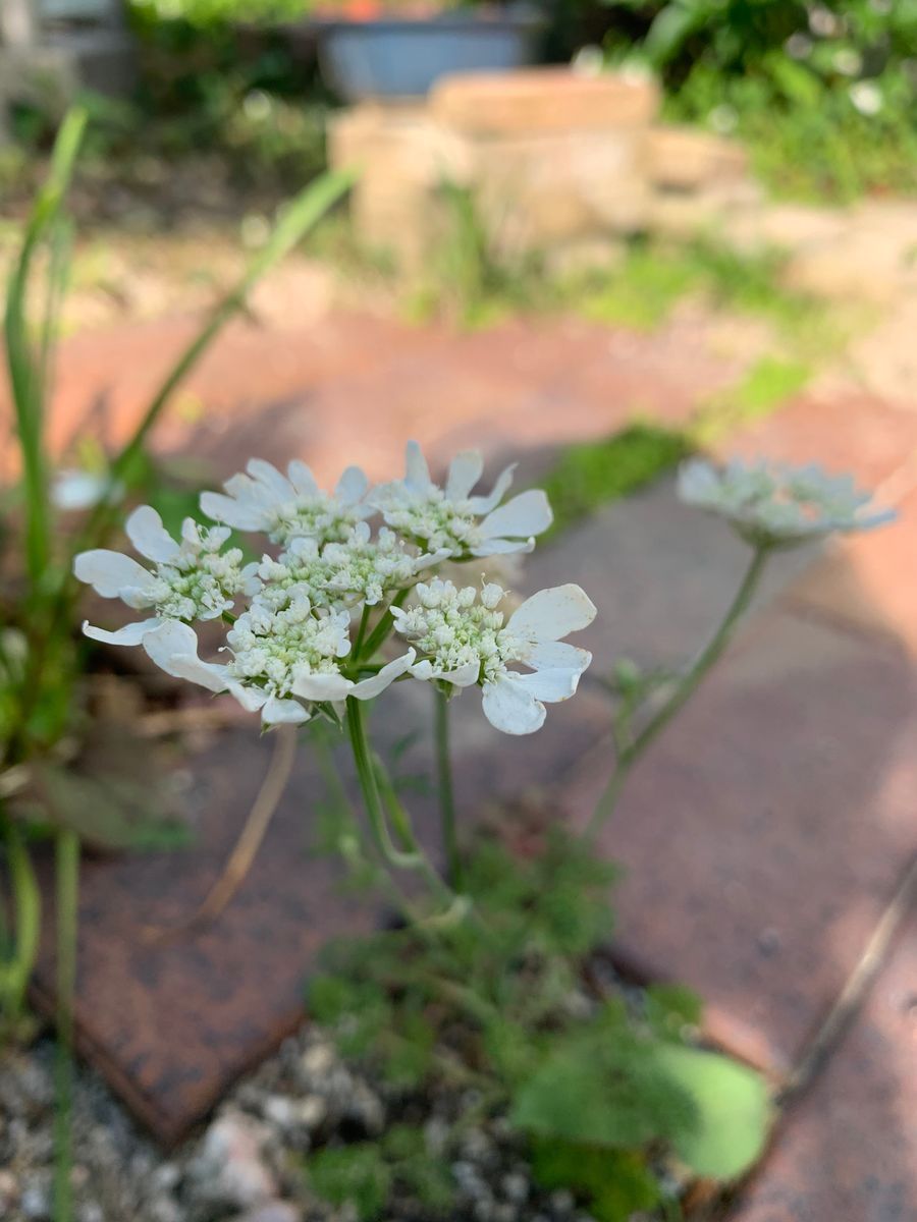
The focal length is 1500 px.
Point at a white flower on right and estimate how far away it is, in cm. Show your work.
Position in the image: (778, 500)
Edges: (679, 485), (894, 517)
Size in the image = √((894 - 679)² + (517 - 485)²) = 217 px
True size ≈ 5.1 cm
Distance from the camera = focal length × true size / size in the image = 1500 × 5.1 / 217 = 35.3 cm
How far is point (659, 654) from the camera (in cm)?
50.7
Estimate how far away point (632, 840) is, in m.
0.43
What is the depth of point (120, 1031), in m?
0.39
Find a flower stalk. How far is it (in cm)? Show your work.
Position in the image: (679, 691)
Edges: (583, 836), (771, 548)
Size in the image = √((771 - 583)² + (836 - 548)²) = 344 px
True size ≈ 8.3 cm
Distance from the camera = focal length × true size / size in the image = 1500 × 8.3 / 344 = 36.2 cm
